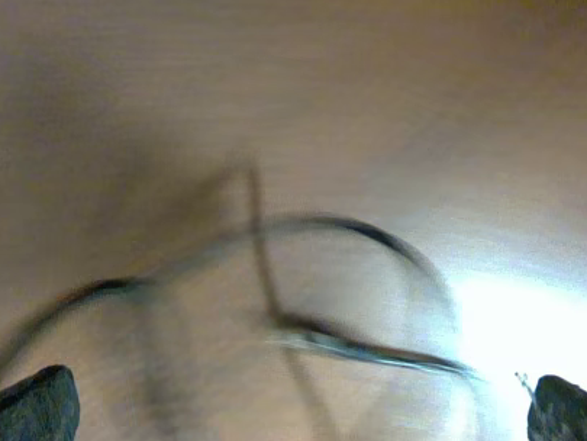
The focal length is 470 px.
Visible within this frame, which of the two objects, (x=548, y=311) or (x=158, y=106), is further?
(x=548, y=311)

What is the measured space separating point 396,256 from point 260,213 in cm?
5.4

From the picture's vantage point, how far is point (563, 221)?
0.189m

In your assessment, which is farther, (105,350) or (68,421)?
(105,350)

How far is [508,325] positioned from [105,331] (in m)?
0.155

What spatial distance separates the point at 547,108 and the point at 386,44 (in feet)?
0.234

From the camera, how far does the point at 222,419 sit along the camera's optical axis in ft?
0.567

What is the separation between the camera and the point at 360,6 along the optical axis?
6.69 inches

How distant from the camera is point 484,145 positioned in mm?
181

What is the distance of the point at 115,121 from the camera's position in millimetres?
160

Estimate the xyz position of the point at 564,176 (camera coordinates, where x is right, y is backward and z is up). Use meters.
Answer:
(0.111, -0.188, 0.018)

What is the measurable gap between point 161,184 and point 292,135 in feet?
0.160

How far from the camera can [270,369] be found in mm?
174

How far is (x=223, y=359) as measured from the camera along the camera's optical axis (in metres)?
0.171

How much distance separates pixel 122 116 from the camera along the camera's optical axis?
16.0cm

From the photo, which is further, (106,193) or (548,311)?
(548,311)

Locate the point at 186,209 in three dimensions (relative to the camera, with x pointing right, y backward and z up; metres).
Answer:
(-0.037, -0.165, 0.004)

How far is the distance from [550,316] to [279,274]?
0.378 ft

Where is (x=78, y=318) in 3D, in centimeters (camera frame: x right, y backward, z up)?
(-7.3, -16.2, -3.4)

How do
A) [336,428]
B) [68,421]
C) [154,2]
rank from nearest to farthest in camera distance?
[68,421] → [154,2] → [336,428]

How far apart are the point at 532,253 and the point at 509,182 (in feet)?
0.102

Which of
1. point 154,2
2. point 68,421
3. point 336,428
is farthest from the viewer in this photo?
point 336,428

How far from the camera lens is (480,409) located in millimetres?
189
